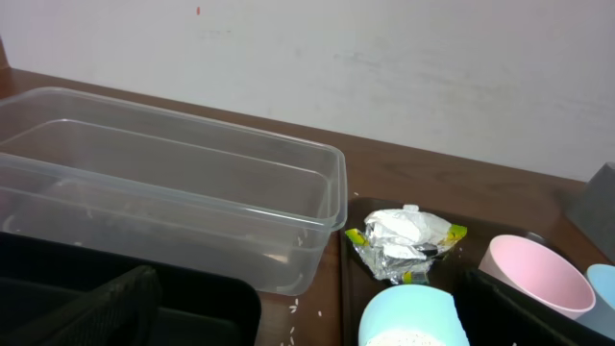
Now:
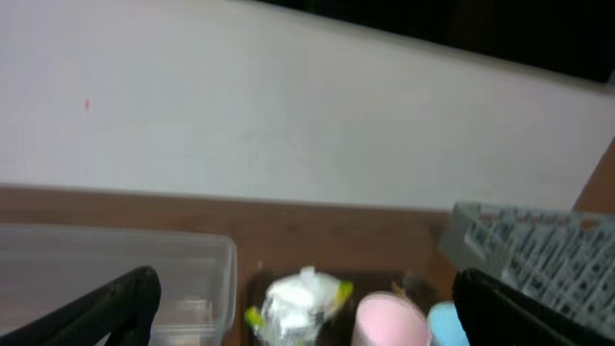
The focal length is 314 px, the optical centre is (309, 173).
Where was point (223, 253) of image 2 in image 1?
[330, 159]
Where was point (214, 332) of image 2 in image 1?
[322, 226]
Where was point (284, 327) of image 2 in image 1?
[387, 255]
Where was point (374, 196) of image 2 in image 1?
[486, 149]
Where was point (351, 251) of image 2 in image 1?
[458, 200]
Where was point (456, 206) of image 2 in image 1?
[606, 166]
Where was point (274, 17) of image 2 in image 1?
out of view
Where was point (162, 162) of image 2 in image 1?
[263, 83]
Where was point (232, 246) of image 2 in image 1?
[340, 153]
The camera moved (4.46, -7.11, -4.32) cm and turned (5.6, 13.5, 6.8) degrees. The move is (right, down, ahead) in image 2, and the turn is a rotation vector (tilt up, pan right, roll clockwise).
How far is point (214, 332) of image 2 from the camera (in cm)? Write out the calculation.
In image 1: (322, 226)
Lens distortion: small
Without the rotation = (322, 226) rotated by (-5.6, -13.5, -6.8) degrees = (255, 262)
Shift in y = 262 - 332 = -70 px
Pixels from centre = 262 - 173 = 89 px
Depth = (focal length * move down - pixels from centre * move ahead) / shift = (314 * (-7.11) - 89 * (-4.32)) / (-70) = (-2232.54 - (-384.48)) / (-70) = -1848.06 / (-70) = 26.4 cm
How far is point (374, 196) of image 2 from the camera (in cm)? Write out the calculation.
In image 1: (486, 149)
Lens distortion: small
Without the rotation = (486, 149) rotated by (-5.6, -13.5, -6.8) degrees = (396, 166)
Shift in y = 166 - 196 = -30 px
Pixels from centre = 166 - 173 = -7 px
Depth = (focal length * move down - pixels from centre * move ahead) / shift = (314 * (-7.11) - (-7) * (-4.32)) / (-30) = (-2232.54 - 30.24) / (-30) = -2262.78 / (-30) = 75.4 cm
